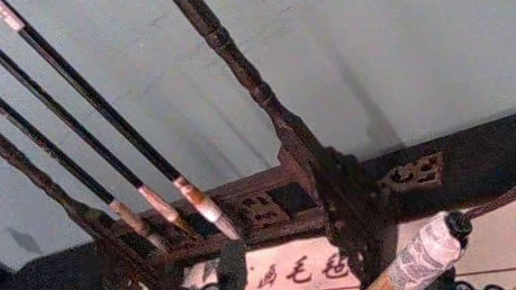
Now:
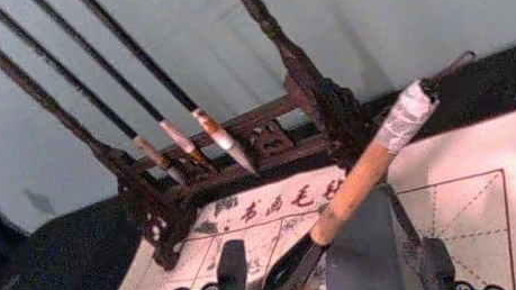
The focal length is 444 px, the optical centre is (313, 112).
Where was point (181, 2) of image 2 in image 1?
[169, 47]
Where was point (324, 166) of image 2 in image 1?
[323, 236]
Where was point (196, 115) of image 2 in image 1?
[178, 185]
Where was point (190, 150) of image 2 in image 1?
[172, 218]
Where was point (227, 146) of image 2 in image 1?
[214, 218]
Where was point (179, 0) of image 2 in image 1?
[167, 45]
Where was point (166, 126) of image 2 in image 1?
[146, 192]
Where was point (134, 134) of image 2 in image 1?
[110, 198]
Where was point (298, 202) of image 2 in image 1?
[294, 277]
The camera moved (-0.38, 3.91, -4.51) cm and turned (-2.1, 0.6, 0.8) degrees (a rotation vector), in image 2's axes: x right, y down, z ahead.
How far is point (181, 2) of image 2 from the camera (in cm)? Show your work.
Same point in image 1: (169, 47)
Lens distortion: small
With the camera's turn undone = (169, 47) rotated by (2.1, -0.6, -0.8) degrees = (162, 32)
Shift in y = 32 − 2 = 30 px
Pixels from centre = 32 − 112 = -80 px
Depth = (focal length × move down − pixels from centre × move ahead) / shift = (444 × 3.91 − (-80) × (-4.51)) / 30 = (1736.04 − 360.8) / 30 = 1375.24 / 30 = 45.8 cm
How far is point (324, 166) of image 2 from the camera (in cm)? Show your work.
Same point in image 1: (323, 236)
Lens distortion: small
With the camera's turn undone = (323, 236) rotated by (2.1, -0.6, -0.8) degrees = (320, 218)
Shift in y = 218 − 166 = 52 px
Pixels from centre = 218 − 112 = 106 px
Depth = (focal length × move down − pixels from centre × move ahead) / shift = (444 × 3.91 − 106 × (-4.51)) / 52 = (1736.04 − (-478.06)) / 52 = 2214.1 / 52 = 42.6 cm
